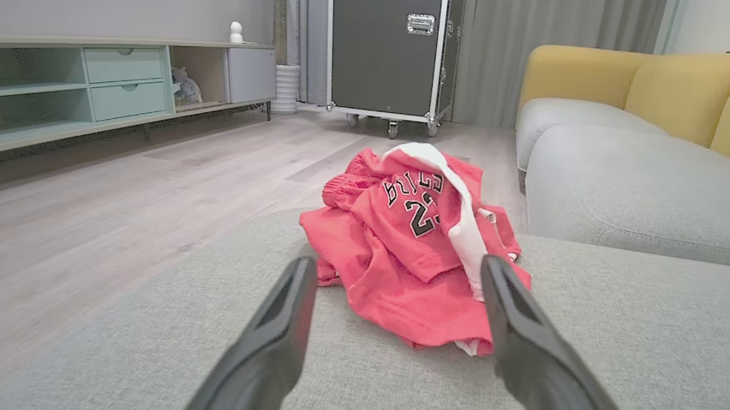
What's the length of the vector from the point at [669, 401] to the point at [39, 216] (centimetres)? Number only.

161.9

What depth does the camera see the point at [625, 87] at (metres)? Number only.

2.427

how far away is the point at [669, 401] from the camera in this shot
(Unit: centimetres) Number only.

22.0

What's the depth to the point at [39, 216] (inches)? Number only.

52.5

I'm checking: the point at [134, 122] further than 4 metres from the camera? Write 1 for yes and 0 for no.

0

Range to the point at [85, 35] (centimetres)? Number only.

205.0

